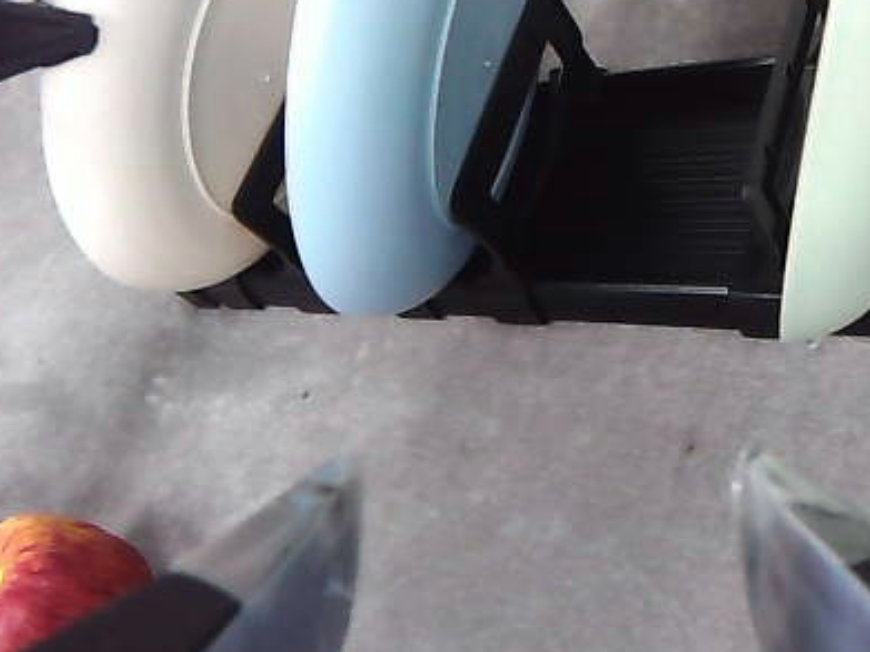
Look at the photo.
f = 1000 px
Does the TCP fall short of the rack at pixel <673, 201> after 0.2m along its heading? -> yes
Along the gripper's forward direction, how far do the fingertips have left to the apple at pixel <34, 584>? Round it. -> 20cm
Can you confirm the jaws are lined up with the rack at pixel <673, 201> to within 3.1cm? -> no
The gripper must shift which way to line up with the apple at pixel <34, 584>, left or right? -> left
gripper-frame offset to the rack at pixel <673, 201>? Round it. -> right by 5cm, down by 4cm, forward by 26cm
